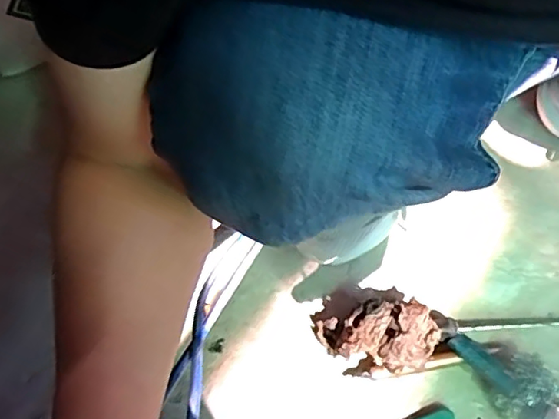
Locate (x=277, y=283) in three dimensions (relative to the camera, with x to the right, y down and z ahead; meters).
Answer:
(0.001, 0.083, 0.630)

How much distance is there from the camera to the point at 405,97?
24.6cm

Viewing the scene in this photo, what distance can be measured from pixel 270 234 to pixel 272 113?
75 mm

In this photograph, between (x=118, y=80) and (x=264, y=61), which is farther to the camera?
(x=118, y=80)

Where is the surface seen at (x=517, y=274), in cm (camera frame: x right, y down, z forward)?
(26.3, 7.1, 59.5)

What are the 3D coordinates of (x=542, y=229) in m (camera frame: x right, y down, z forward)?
(0.304, 0.022, 0.621)

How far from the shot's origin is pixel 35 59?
0.84 metres

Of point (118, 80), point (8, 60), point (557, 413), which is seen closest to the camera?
point (118, 80)

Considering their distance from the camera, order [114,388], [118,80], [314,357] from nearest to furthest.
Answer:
1. [118,80]
2. [114,388]
3. [314,357]

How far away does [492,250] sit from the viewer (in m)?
0.63

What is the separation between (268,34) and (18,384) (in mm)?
514

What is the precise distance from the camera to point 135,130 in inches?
12.74

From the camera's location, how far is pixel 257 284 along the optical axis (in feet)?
2.06

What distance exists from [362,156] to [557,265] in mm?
458

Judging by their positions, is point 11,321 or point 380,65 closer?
point 380,65

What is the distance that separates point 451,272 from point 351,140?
1.433 ft

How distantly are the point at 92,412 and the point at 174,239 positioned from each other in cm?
11.7

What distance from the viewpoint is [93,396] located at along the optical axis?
30.7 cm

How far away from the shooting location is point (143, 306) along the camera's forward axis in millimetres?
348

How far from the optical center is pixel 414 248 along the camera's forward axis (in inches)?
24.86

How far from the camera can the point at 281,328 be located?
23.55 inches

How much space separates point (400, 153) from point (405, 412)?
0.38 metres

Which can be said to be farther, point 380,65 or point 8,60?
point 8,60
